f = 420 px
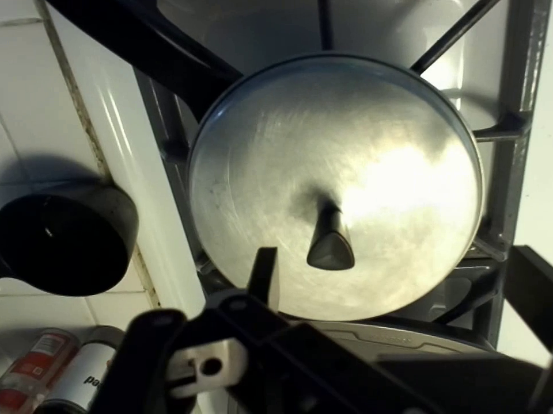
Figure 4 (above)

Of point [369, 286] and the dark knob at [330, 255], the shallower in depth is the dark knob at [330, 255].
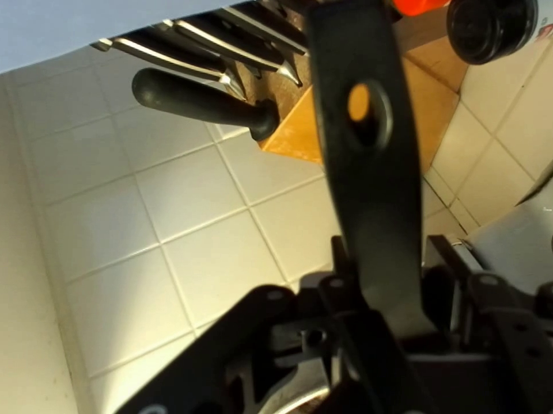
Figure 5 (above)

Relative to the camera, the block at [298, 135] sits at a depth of 37 cm.
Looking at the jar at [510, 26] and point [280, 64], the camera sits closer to the jar at [510, 26].
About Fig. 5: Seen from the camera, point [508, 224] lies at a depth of 41 cm.
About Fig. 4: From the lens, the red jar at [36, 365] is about 39 cm away.
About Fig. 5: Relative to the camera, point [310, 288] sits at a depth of 13 cm.
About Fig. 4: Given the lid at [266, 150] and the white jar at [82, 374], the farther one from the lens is the white jar.
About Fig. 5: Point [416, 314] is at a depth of 13 cm.
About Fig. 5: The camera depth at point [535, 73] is 33 cm.
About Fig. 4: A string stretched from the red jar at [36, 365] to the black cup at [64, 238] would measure 12 cm.
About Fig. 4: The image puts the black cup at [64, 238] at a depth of 36 cm.
